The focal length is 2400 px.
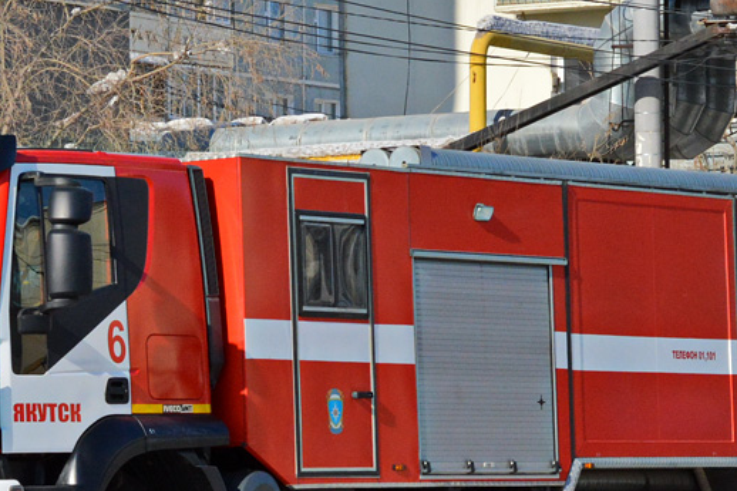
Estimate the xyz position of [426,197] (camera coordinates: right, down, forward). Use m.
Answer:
(0.36, -0.30, 14.98)

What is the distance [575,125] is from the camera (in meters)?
33.1

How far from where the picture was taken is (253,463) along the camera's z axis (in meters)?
13.7

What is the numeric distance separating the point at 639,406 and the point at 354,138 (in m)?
16.8

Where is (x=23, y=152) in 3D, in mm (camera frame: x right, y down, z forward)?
(-1831, -492, 12656)

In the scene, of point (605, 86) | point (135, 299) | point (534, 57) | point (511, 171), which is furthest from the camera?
point (534, 57)

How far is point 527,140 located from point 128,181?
68.2 feet

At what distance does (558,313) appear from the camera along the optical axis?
1581 cm

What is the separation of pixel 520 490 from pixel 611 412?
3.31ft

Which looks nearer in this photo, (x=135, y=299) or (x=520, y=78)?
(x=135, y=299)

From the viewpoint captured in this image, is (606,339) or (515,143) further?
(515,143)

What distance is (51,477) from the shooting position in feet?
41.5

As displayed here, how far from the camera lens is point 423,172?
15.0 metres

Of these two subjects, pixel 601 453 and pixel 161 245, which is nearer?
pixel 161 245

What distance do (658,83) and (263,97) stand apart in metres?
7.48

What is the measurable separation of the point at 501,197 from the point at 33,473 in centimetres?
426

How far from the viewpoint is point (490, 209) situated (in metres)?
15.4

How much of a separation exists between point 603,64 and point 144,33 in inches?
320

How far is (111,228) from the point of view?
1297 cm

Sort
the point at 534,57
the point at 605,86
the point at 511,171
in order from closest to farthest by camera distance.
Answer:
1. the point at 511,171
2. the point at 605,86
3. the point at 534,57

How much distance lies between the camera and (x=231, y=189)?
1367 cm

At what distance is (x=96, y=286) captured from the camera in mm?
12825

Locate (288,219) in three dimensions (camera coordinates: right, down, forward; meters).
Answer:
(-0.47, -0.15, 13.94)
